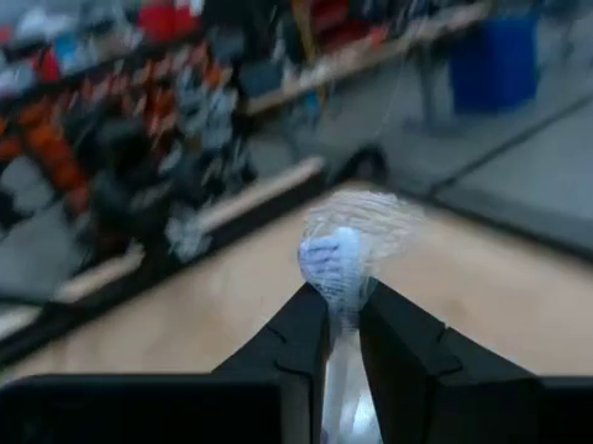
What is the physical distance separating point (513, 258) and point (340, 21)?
466.4cm

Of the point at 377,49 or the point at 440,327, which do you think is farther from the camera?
the point at 377,49

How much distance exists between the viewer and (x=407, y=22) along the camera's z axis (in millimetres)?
2837

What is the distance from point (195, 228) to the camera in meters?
0.713

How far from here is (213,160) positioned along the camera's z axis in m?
0.511

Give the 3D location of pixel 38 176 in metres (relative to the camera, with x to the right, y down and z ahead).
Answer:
(-1.420, -0.248, 2.212)

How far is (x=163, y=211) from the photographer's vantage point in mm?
480

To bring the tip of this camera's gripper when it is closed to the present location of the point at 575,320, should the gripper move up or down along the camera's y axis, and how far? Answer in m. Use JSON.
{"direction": "down", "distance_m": 0.070}

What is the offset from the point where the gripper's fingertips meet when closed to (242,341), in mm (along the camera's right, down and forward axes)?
(-75, 121, 361)

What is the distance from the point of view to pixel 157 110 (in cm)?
210.5

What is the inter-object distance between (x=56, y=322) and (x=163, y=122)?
1.713 m

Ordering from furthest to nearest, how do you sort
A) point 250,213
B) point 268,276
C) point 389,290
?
point 250,213 → point 268,276 → point 389,290

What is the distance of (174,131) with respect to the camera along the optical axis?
217.3 cm

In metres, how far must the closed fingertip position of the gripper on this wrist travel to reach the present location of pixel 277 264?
0.483

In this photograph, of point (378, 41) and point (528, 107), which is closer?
point (378, 41)

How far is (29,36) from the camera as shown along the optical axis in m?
3.068

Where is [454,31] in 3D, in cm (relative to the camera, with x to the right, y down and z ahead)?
(108.8, -131.8, 273.9)

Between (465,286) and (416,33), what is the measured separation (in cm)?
266.8

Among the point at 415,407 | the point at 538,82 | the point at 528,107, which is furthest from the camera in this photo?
the point at 538,82

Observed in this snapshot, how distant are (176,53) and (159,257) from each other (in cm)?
171.5

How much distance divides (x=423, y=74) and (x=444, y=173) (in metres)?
0.943

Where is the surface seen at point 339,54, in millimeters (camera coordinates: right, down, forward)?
(290, -1138, 2719)

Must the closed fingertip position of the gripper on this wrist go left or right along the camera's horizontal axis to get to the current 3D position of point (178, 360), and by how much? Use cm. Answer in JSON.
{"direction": "left", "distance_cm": 15.2}

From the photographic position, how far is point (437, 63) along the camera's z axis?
3.024 metres

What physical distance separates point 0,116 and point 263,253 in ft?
6.941

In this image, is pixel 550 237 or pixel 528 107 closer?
pixel 550 237

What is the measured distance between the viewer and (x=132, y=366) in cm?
49.2
